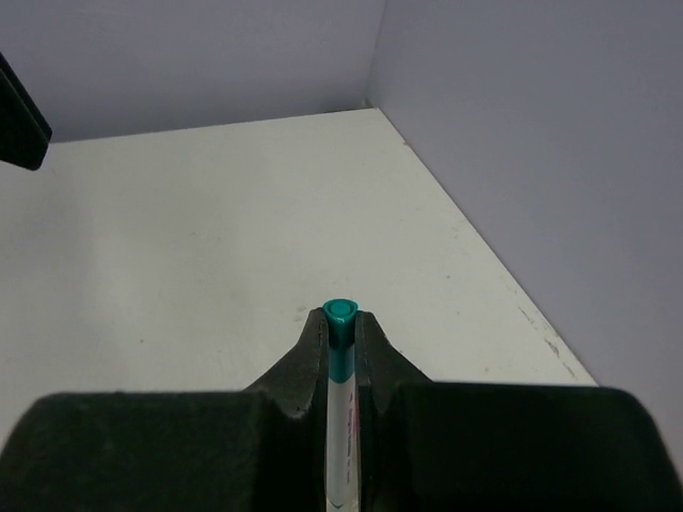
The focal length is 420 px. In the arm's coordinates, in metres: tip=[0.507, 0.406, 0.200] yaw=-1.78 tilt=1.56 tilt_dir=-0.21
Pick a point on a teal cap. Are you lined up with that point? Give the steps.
Teal cap: at (342, 373)
Going straight down, the gripper lands at: (341, 324)
Gap right in the picture ≈ 0.003 m
Gap up in the picture ≈ -0.013 m
Picture right, in the arm's axes = (cos(yaw), sin(yaw)) = (cos(-1.78), sin(-1.78)) = (-0.208, -0.978)
Picture up, in the arm's axes = (-sin(yaw), cos(yaw)) = (0.978, -0.208)
Move = gap right × picture right + gap up × picture up = 0.003 × (-0.208, -0.978) + (-0.013) × (0.978, -0.208) = (-0.013, 0.000) m
Goal = tip + move = (0.507, 0.406) + (-0.013, 0.000) = (0.494, 0.406) m
Length of the move = √((-0.013)² + 0.000²) = 0.013 m
Lined up (within 0.02 m)? 0.013 < 0.02, so yes
